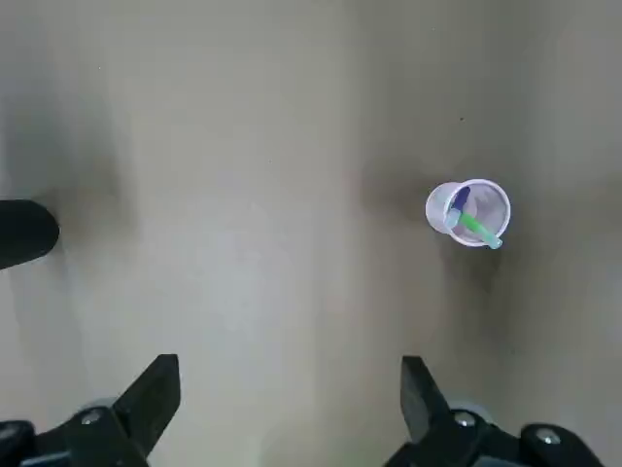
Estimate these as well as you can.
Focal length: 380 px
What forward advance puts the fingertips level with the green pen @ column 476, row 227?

35.9 cm.

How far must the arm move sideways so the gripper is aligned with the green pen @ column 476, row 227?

Right: 22.3 cm.

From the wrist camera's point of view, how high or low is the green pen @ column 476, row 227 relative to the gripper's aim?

Up: 2.2 cm.

